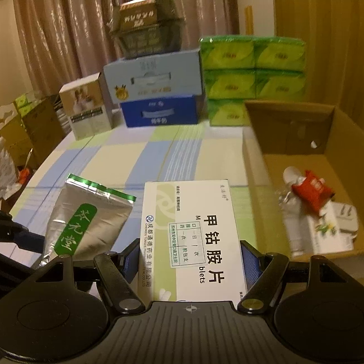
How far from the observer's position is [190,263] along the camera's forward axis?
121 mm

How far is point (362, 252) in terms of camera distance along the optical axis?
119 millimetres

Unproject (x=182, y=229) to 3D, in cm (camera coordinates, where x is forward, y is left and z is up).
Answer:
(13.6, 0.0, -3.1)

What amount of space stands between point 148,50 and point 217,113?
0.257 metres

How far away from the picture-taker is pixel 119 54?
1304mm

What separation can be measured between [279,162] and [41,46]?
6.605 feet

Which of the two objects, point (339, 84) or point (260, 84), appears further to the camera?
point (339, 84)

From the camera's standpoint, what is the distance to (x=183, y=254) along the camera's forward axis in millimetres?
125

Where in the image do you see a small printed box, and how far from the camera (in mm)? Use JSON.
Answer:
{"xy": [85, 106], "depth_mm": 574}

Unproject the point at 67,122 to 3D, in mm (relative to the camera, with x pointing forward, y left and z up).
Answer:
(1440, 901, 479)

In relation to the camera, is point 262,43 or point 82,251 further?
point 262,43

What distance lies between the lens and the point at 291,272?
7.7 cm

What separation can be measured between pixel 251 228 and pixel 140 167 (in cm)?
28.2

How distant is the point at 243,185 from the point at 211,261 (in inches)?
11.22

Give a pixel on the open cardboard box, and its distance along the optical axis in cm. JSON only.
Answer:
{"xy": [359, 167], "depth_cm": 27.6}

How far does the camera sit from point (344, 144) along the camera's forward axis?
0.323 m

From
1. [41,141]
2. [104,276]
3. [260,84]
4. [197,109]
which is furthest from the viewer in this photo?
[41,141]

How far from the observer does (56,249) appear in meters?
0.146

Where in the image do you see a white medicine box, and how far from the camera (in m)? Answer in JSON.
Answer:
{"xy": [191, 232], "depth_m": 0.134}

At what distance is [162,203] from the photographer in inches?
5.89

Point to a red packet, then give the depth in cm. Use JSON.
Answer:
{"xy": [313, 191], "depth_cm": 19.8}
